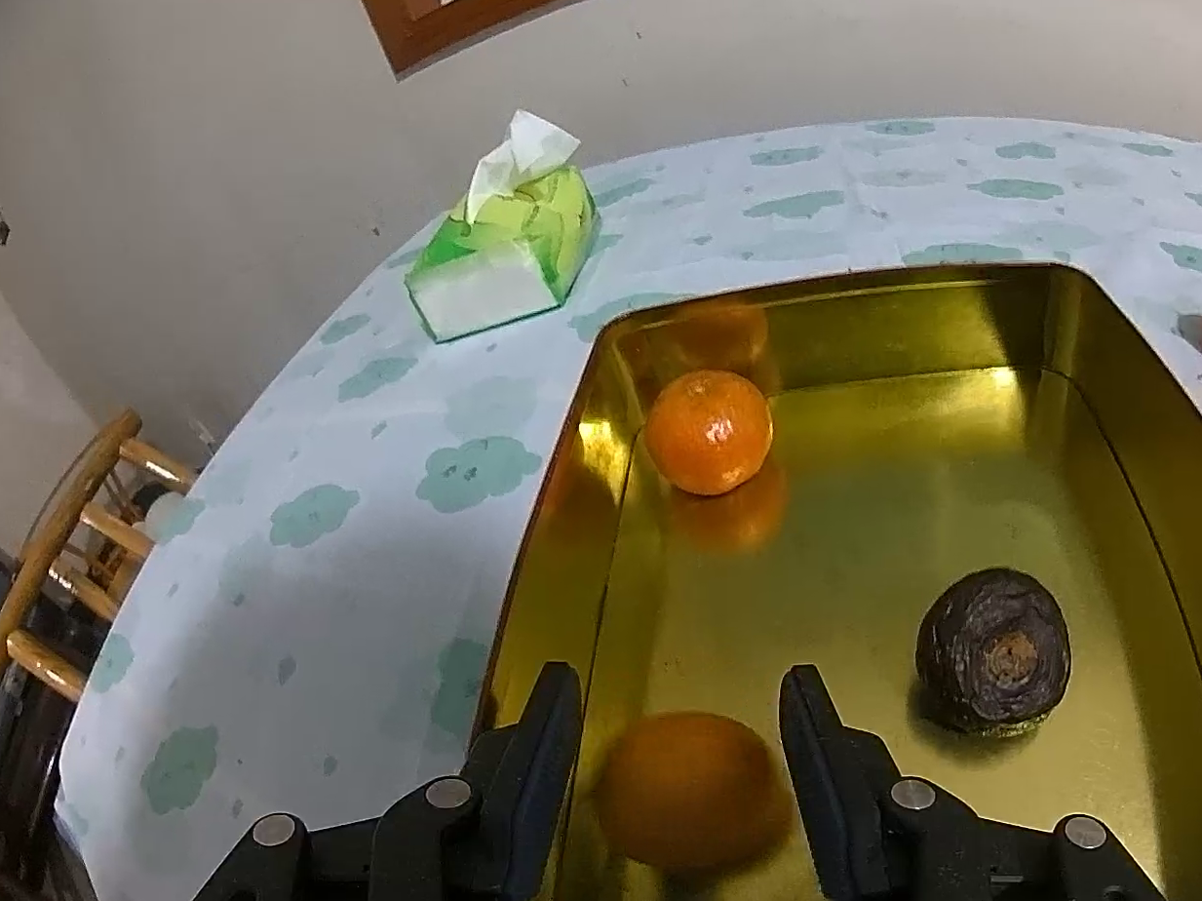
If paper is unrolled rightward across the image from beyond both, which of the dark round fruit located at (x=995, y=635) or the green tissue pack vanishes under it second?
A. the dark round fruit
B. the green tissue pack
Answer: A.
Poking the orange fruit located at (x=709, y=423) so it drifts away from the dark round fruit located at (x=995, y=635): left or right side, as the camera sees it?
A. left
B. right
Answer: B.
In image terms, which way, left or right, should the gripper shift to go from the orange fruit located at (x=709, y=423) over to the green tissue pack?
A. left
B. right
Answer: A.
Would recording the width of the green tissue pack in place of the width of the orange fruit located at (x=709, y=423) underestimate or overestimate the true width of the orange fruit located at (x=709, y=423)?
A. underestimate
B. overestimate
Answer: B.
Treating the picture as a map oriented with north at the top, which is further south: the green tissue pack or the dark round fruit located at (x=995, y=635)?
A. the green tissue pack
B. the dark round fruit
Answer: B.
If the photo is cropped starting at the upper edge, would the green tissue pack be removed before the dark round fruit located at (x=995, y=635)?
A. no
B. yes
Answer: B.
